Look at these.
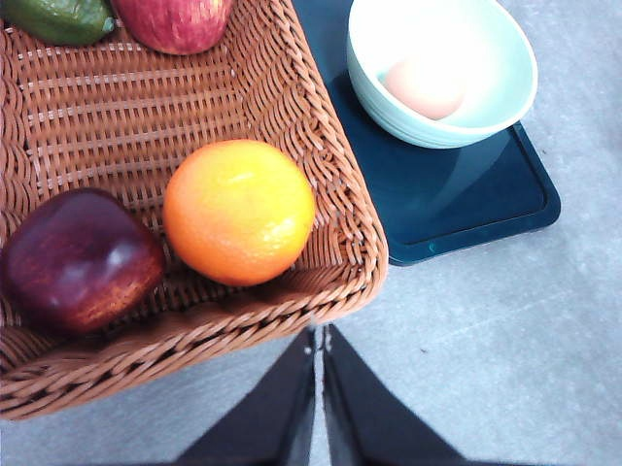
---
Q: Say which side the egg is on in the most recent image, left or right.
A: right
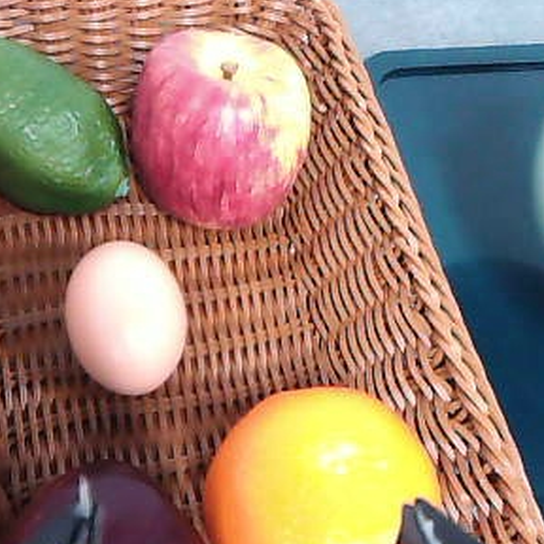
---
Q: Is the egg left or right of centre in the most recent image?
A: left
